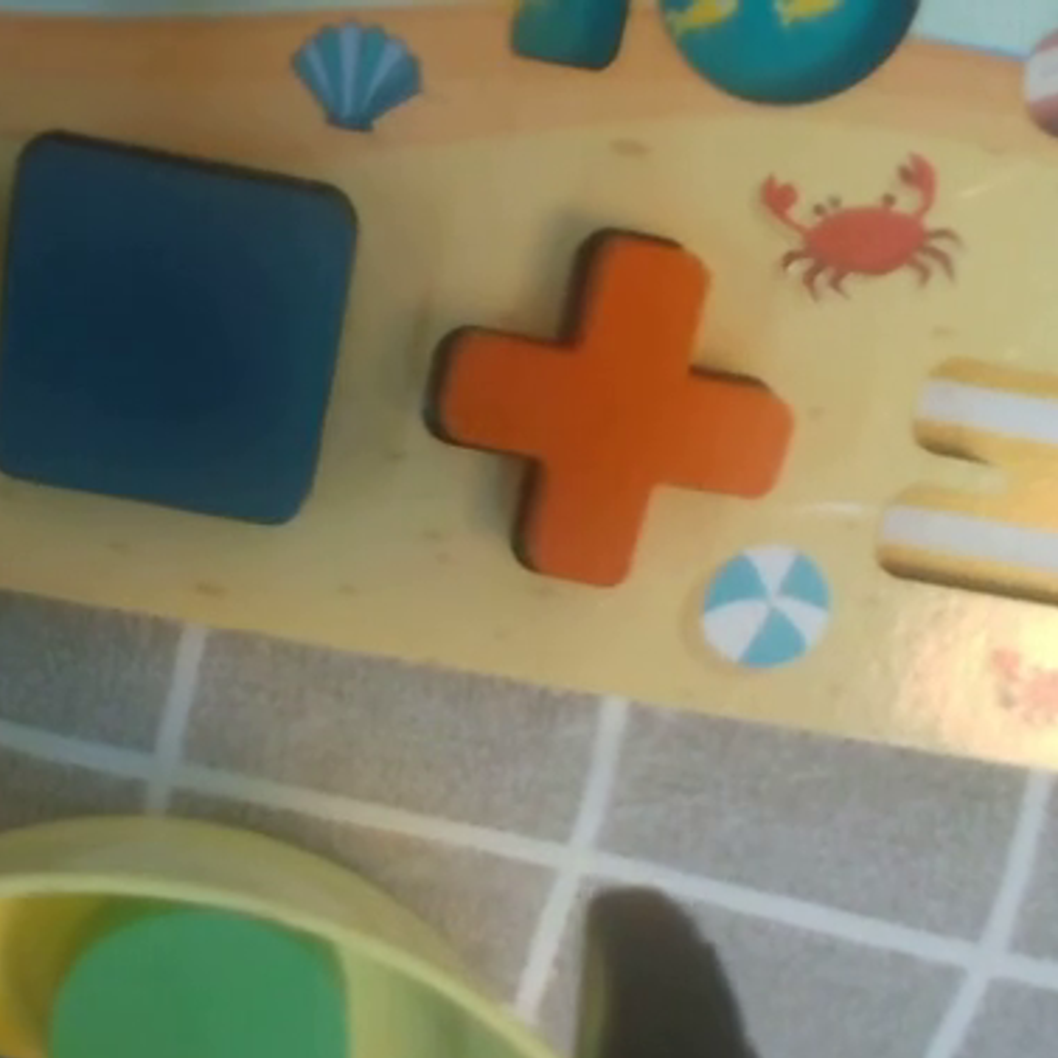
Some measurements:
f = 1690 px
How wide do my fingers need to spread to hold the blue square (cm)? -> 3.4
In terms of distance to the camera, which is greater: the yellow bowl or the board? -> board
What's the as-the-crow-flies distance from the yellow bowl near (366, 927) to the board near (256, 576) (cm)? -> 4.5
